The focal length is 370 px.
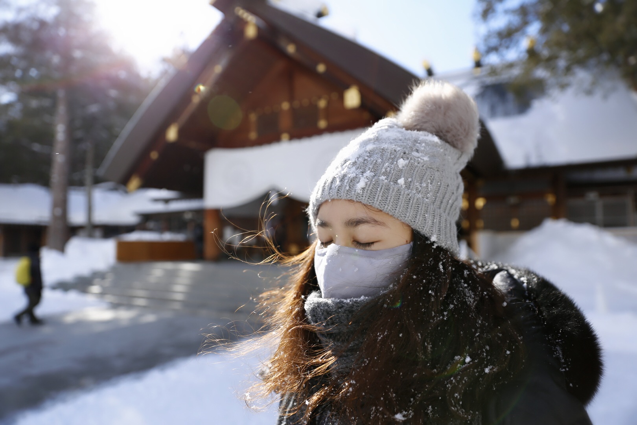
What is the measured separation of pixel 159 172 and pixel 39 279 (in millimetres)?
4081

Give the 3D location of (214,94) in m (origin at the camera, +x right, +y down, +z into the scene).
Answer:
(-2.36, -2.67, 8.24)

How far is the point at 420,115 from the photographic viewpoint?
121 cm

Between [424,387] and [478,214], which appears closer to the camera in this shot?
[424,387]

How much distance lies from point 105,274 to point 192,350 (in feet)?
21.3

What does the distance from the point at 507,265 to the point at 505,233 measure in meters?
9.50

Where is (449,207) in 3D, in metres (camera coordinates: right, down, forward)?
(0.41, -0.02, 1.15)

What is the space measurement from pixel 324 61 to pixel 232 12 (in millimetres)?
1741

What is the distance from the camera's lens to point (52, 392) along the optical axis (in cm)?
341

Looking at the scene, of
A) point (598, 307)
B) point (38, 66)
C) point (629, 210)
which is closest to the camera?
point (598, 307)

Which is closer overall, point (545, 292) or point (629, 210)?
point (545, 292)

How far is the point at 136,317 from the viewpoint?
6.40 metres

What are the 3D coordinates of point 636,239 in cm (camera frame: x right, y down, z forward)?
(656, 56, 755)

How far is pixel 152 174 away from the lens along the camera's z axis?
9.30 metres

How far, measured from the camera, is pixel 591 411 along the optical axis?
105 inches

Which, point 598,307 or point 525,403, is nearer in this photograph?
point 525,403

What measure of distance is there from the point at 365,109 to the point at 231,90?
11.2ft

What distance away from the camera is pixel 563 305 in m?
1.02

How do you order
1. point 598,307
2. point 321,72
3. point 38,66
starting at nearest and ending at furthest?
point 598,307, point 321,72, point 38,66

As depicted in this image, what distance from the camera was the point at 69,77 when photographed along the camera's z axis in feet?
47.3

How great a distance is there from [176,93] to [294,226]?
7000 millimetres

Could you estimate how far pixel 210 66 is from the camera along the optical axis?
7.43 meters

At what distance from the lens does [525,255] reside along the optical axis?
6.97 m
